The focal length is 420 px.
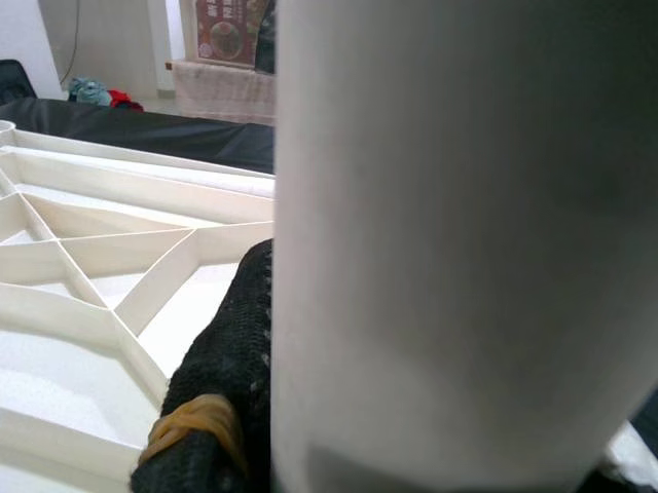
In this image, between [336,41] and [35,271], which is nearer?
[336,41]

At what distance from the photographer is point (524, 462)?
2.59 inches

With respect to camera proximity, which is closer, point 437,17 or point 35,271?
point 437,17

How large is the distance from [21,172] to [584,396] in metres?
0.482

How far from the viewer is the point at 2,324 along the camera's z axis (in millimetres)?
246

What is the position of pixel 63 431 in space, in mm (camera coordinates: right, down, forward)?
(-114, 81, 178)

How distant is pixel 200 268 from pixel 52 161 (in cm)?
20.3

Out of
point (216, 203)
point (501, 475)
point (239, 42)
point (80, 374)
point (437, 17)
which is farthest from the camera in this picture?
point (239, 42)

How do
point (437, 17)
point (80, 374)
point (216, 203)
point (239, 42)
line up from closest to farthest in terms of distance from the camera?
point (437, 17), point (80, 374), point (216, 203), point (239, 42)

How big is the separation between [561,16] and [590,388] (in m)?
0.050

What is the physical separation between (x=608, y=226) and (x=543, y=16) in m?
0.025

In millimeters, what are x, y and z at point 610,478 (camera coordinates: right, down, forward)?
(47, 39, 69)

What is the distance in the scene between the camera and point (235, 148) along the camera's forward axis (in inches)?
22.39

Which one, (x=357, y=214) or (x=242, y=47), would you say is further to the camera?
(x=242, y=47)

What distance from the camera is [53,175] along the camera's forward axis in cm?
39.0

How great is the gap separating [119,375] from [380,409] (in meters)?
0.206

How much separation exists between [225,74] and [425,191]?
114.4 centimetres

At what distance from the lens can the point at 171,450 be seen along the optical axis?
0.207 feet

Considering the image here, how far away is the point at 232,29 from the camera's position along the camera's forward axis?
1042mm

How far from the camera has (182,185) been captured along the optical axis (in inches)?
14.61

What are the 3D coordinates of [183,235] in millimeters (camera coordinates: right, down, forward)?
(-106, -6, 301)

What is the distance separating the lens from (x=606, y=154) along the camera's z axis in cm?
4.7

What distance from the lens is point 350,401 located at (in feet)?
0.211
